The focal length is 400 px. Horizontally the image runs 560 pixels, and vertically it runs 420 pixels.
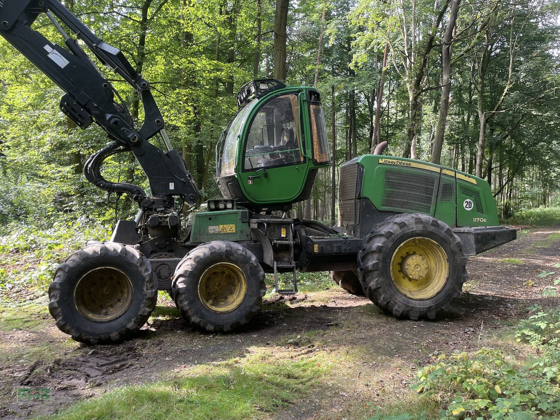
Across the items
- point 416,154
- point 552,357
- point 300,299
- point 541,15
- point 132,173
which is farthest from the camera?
point 541,15

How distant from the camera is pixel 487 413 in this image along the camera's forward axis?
2777 mm

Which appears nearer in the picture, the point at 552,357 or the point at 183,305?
the point at 552,357

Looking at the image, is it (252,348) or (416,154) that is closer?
(252,348)

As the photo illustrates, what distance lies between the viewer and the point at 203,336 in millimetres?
5051

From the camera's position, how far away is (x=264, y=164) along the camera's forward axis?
5.94 meters

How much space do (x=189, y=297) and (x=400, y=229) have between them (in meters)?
3.03

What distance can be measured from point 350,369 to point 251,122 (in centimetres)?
359

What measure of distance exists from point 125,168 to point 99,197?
1.53 m

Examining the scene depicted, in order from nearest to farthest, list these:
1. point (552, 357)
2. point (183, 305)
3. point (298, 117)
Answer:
1. point (552, 357)
2. point (183, 305)
3. point (298, 117)

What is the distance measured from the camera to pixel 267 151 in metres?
5.93

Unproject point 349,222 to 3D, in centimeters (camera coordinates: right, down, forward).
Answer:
(112, 20, 650)

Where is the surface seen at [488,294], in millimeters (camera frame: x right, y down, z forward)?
(3687, 1486, 7129)

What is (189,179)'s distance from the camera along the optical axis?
596cm

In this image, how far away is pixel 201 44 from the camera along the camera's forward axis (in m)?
14.3

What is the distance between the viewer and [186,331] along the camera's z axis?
5289mm

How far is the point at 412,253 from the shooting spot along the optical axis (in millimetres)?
6008

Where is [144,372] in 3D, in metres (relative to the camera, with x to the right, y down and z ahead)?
(-1.31, 1.58, 3.92)

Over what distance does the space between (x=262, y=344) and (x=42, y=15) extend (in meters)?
5.44

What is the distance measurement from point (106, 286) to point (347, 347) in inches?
120

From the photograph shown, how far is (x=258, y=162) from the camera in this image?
5.92 metres

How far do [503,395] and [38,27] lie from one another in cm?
1106

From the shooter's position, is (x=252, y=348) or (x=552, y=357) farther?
(x=252, y=348)
